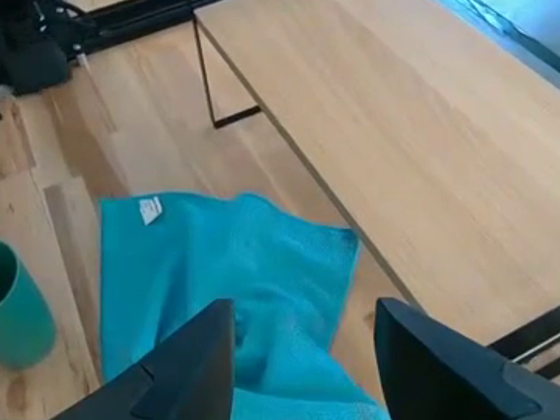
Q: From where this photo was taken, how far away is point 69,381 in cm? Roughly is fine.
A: 41
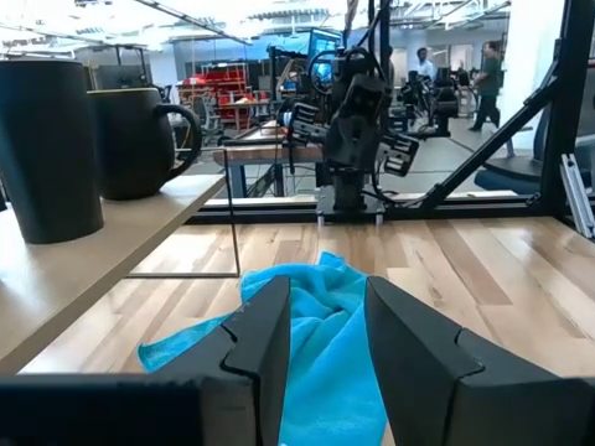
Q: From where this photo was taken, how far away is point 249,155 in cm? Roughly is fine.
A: 189
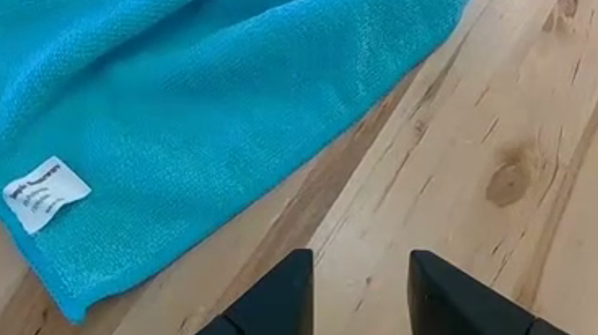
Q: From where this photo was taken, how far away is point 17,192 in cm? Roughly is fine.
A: 21
